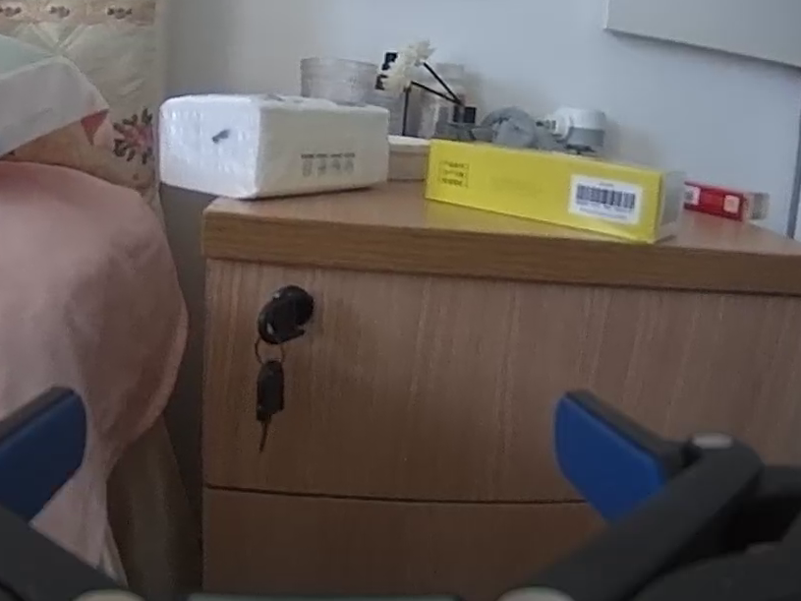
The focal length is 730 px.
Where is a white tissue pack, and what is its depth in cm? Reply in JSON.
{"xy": [238, 147], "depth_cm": 41.5}
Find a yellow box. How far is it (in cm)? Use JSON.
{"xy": [615, 200], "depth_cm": 38.8}
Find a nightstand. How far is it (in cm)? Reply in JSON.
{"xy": [408, 471], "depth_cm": 41.1}
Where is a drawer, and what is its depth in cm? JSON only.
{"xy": [419, 387], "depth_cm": 40.1}
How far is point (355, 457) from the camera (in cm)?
40.9
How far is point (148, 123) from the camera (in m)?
0.703
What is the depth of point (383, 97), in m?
0.755
